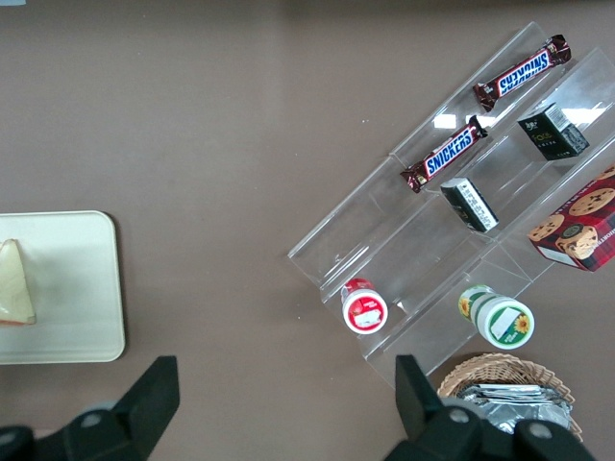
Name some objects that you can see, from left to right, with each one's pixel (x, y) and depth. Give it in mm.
- red and white container: [364, 310]; 426 mm
- clear plastic tray: [413, 249]; 614 mm
- chocolate bar: [419, 174]; 528 mm
- chocolate bar: [464, 198]; 453 mm
- wicker basket: [487, 368]; 624 mm
- white plastic bottle: [504, 322]; 380 mm

